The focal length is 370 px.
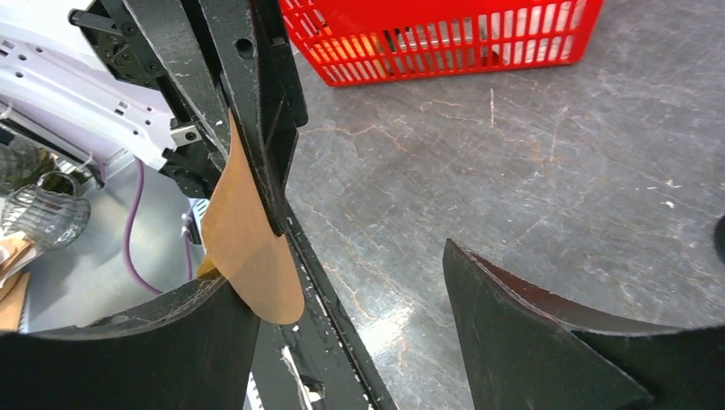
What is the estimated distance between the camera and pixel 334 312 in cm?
44.8

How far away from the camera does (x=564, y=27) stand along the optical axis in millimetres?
436

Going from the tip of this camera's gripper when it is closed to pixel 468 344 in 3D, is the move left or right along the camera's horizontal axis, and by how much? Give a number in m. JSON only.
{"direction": "right", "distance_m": 0.037}

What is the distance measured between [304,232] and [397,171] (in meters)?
0.155

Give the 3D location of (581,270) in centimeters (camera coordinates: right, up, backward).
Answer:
(22.7, -6.7, -37.6)

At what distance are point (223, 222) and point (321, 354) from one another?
1.187ft

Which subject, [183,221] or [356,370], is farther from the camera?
[183,221]

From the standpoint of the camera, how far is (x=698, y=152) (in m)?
0.391

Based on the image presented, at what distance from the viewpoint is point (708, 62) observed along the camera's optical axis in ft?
1.415

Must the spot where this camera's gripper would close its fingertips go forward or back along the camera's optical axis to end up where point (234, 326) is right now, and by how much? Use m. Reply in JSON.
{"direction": "back", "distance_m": 0.042}

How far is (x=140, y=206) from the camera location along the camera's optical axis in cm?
65.5

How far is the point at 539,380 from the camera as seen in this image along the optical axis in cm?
7.2

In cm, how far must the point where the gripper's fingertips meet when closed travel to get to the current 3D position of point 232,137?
6.6

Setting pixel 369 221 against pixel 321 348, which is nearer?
pixel 321 348

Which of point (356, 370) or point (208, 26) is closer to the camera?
point (208, 26)

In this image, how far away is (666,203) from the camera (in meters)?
0.378

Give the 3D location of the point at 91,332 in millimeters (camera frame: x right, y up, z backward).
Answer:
(-47, -22, -63)

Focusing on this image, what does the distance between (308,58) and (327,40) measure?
0.055 meters

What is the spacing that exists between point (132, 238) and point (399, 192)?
466mm

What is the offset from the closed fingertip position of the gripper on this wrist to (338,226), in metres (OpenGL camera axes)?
(-0.029, -0.011, -0.350)

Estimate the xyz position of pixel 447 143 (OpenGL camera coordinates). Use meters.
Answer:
(0.118, 0.084, -0.502)

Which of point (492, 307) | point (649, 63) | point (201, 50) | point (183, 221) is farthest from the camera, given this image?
point (183, 221)

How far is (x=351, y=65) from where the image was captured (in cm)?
56.3

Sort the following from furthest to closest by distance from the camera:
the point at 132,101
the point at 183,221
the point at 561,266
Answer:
the point at 183,221, the point at 132,101, the point at 561,266

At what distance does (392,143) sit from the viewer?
0.533m

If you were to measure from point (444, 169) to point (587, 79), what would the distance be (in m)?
0.220

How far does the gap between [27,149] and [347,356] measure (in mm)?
704
